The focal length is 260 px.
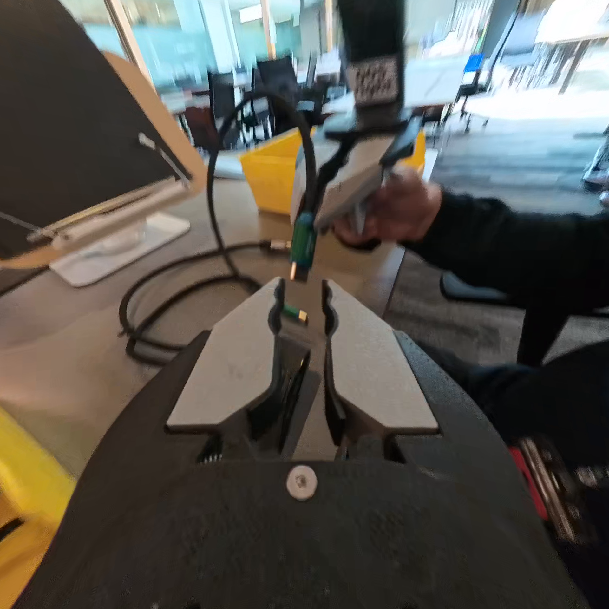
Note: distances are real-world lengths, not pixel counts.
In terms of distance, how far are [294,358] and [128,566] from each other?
22.7 cm

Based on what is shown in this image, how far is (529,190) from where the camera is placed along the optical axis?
2.060 m

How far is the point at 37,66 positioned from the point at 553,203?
2685mm

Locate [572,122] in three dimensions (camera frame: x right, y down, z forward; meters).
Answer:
(3.288, -2.231, 3.140)

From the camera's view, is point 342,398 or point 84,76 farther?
point 84,76

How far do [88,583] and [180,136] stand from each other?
0.575m

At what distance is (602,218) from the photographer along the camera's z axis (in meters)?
0.292

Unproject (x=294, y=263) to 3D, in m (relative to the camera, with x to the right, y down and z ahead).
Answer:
(-0.006, -0.025, 0.156)

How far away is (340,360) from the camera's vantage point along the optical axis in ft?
0.270

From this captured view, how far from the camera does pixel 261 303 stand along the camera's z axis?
4.32 inches

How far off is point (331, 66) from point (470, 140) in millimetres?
2612

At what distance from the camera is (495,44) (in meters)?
3.930

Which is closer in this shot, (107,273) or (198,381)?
(198,381)

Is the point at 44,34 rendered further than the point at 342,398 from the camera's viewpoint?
Yes

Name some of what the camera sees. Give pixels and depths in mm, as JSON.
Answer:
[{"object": "green plug", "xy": [301, 247], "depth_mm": 154}, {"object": "grey table", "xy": [66, 346], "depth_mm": 317}, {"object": "stand", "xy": [99, 165], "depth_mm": 370}]

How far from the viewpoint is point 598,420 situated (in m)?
0.208

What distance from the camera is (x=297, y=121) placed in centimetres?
15.6

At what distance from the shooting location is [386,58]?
0.193 m
